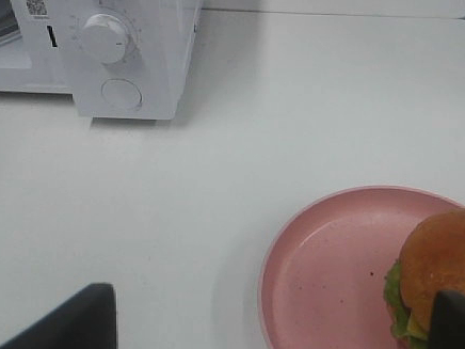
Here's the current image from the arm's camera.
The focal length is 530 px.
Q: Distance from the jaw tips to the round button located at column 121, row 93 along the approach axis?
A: about 14.8 in
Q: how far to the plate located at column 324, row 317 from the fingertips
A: about 10.3 in
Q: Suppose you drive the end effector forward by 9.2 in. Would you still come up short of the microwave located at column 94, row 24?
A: yes
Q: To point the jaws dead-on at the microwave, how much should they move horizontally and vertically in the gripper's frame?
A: left: 5.4 in and up: 1.6 in
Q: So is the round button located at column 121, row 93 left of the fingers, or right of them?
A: left
